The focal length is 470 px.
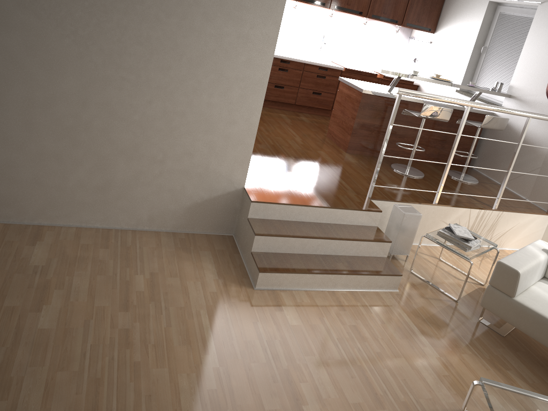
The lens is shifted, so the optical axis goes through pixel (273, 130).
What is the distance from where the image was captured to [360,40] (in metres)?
7.73

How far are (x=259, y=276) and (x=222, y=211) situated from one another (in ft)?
2.54

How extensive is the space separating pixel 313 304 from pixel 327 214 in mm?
822

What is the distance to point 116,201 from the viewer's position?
11.9 feet

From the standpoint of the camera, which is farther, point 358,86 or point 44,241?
point 358,86

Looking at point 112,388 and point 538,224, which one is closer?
point 112,388

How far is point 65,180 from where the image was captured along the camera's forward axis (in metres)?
3.47

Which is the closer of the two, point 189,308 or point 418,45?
point 189,308

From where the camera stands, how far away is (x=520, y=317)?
3252mm

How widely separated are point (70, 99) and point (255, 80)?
1.34 meters

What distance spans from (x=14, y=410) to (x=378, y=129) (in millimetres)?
4467

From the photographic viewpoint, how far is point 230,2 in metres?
3.41

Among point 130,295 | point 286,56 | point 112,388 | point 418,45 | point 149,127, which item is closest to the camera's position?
point 112,388

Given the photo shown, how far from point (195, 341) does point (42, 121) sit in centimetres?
183

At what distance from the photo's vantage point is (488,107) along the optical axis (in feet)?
14.4

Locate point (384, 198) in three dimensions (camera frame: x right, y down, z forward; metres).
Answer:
(1.04, 0.64, 4.40)

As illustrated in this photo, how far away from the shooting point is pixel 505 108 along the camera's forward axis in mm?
4463

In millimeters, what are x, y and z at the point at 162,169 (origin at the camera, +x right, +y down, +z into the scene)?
(-868, 308, 3665)

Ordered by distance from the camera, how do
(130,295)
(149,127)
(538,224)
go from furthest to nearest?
(538,224)
(149,127)
(130,295)

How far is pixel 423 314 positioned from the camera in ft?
11.6

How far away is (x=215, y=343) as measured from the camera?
108 inches

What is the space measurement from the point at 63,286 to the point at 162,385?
98 cm

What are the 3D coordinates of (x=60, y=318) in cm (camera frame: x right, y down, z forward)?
(-122, 107, 268)
